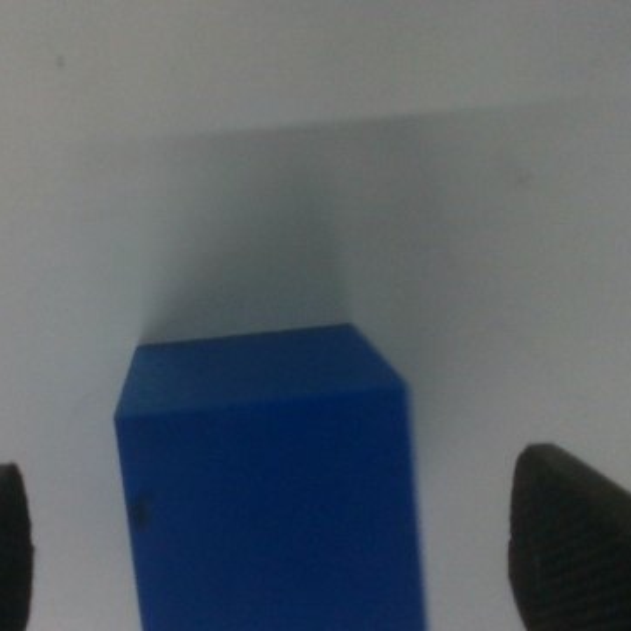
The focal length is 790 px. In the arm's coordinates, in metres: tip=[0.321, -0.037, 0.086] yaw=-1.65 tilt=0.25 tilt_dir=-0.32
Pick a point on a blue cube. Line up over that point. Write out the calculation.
Blue cube: at (269, 474)
Where the gripper would land: (277, 484)
Offset right in the image ≈ -0.001 m
Offset up in the image ≈ 0.002 m
Image right, in the arm's axes = (cos(yaw), sin(yaw)) = (cos(-1.65), sin(-1.65)) = (-0.079, -0.997)
Image up, in the arm's axes = (-sin(yaw), cos(yaw)) = (0.997, -0.079)
Move = offset right · image right + offset up · image up = -0.001 · (-0.079, -0.997) + 0.002 · (0.997, -0.079) = (0.002, 0.001) m
New position = tip + move = (0.321, -0.037) + (0.002, 0.001) = (0.323, -0.036) m
Distance to move = √(0.002² + 0.001²) = 0.002 m
Lined up before moving (within 0.02 m)? 0.002 < 0.02, so yes
